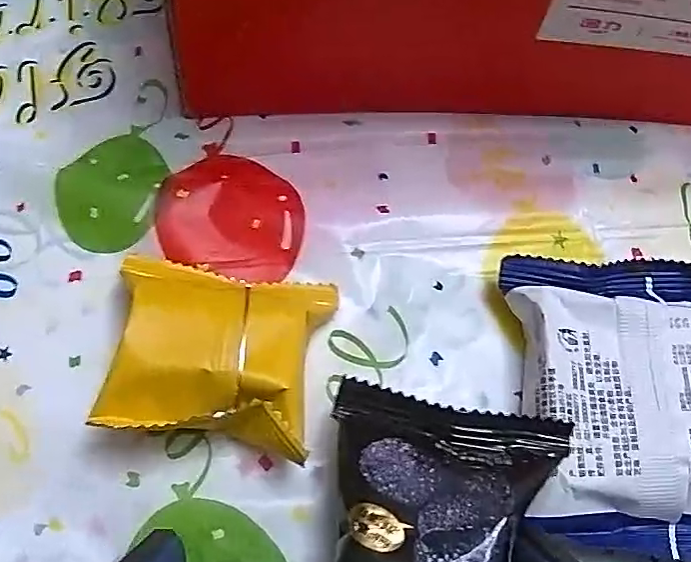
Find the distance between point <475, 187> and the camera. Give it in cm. ~22.1 cm
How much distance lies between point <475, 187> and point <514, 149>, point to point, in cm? ~2.1 cm
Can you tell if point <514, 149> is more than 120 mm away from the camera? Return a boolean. true
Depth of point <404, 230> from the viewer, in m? ~0.212 m
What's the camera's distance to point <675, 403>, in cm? ~17.7 cm
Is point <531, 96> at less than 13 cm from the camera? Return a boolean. false
